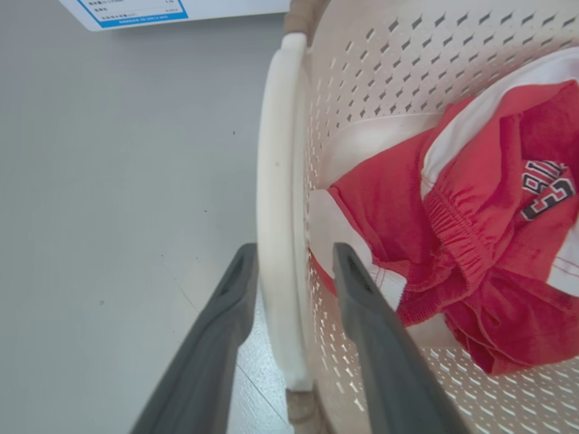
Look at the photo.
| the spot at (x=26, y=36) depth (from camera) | 283mm. |
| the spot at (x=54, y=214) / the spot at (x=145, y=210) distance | 83mm. |
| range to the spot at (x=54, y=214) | 269mm. |
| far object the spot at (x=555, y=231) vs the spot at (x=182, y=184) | The spot at (x=182, y=184). |
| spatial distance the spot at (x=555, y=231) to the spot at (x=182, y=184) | 267mm. |
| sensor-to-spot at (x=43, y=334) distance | 260mm. |
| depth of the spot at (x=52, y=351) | 259mm. |
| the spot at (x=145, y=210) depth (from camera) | 267mm. |
